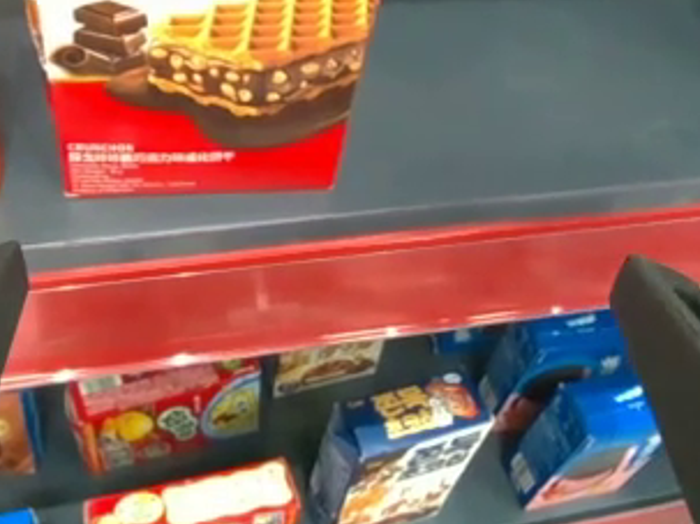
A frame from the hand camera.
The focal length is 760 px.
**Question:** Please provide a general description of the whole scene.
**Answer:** The photo shows two levels of shelving stocked with packaged goods, with parts of a dark gripper visible at the left and right edges. A red box picturing a waffle-patterned snack and chocolate pieces stands on the upper level. Several red, blue and other colourful boxes are arranged on the lower level.

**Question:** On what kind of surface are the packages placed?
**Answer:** Dark grey shelves with red edges

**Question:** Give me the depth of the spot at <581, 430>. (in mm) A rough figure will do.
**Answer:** 568 mm

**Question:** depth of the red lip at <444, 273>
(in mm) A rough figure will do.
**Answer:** 283 mm

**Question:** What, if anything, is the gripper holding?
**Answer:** Nothing

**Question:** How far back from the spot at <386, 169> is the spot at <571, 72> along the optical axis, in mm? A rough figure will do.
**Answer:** 70 mm

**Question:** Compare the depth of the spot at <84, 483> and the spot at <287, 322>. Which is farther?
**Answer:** the spot at <84, 483>

